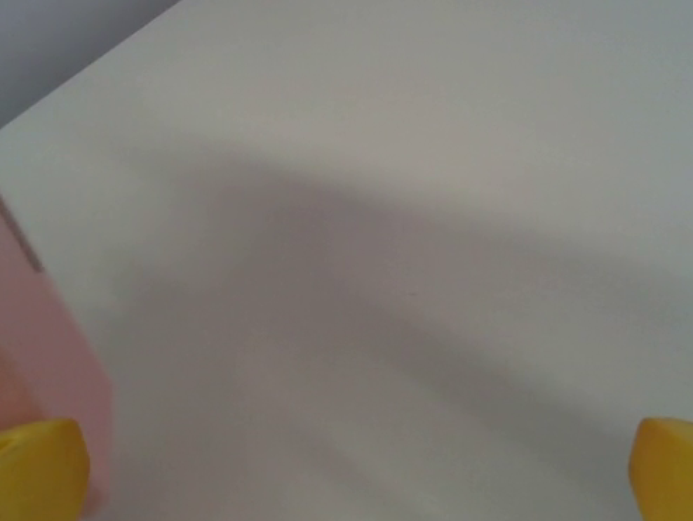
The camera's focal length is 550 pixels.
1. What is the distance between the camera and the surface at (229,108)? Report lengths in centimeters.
Maybe 47.1 cm.
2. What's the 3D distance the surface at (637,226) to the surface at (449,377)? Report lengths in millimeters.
The distance is about 128 mm.
